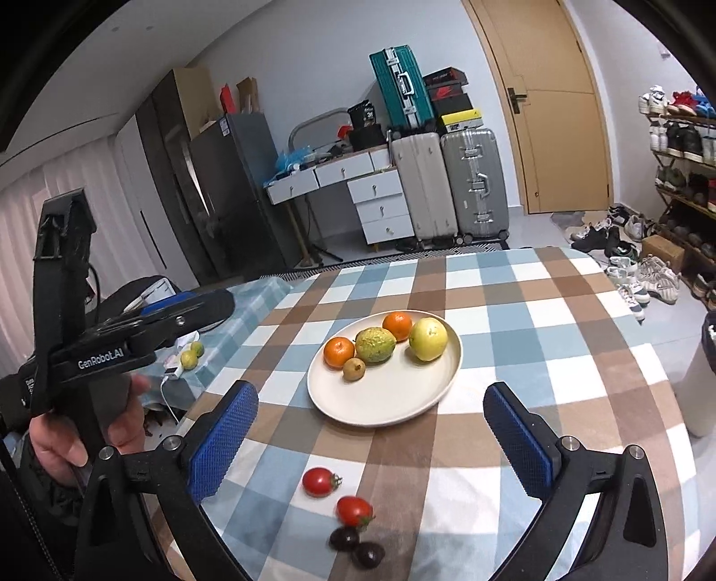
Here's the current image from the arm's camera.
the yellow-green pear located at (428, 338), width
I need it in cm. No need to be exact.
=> 5 centimetres
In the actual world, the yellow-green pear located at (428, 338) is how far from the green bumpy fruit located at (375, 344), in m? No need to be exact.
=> 0.07 metres
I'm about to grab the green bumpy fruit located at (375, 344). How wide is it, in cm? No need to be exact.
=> 5 centimetres
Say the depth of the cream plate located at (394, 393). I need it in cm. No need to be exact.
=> 31 centimetres
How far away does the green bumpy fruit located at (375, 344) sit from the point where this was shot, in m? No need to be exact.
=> 0.34 metres
